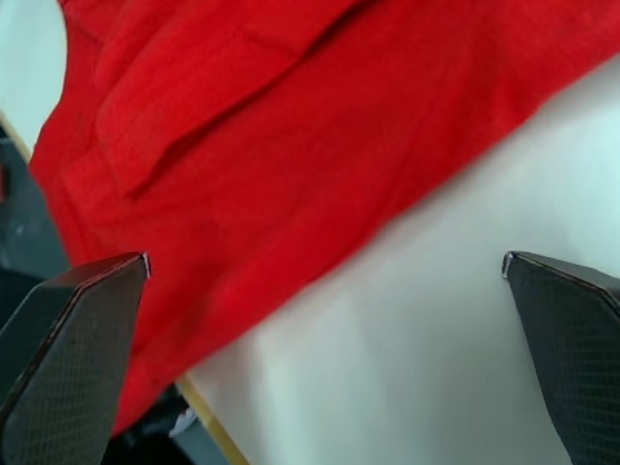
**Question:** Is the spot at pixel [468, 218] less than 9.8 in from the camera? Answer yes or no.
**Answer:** yes

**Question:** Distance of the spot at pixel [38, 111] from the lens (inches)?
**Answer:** approx. 8.0 in

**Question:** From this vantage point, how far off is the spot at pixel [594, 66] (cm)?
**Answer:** approx. 8.4 cm

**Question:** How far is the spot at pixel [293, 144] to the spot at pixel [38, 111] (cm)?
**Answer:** approx. 14.0 cm

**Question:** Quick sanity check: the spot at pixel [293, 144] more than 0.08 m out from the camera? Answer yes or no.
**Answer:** yes

